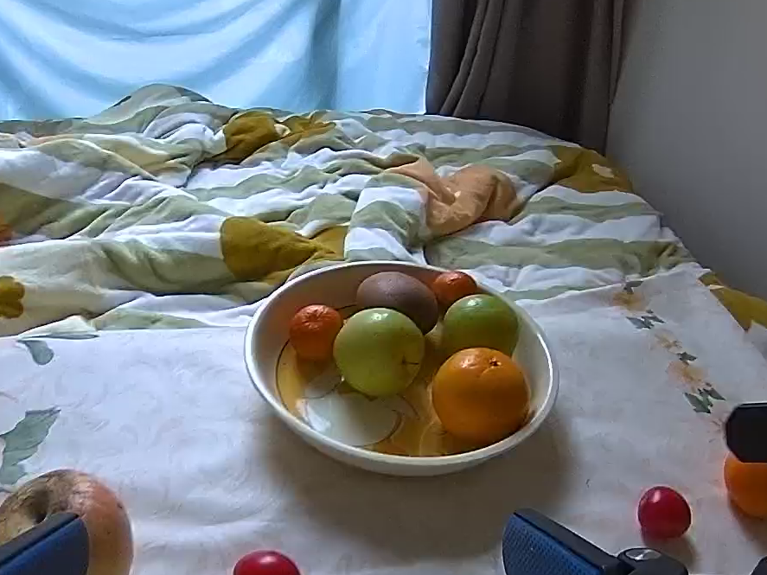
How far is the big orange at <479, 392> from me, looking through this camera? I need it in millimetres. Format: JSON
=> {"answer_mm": 345}
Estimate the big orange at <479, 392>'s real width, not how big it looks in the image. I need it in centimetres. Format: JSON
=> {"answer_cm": 5.5}
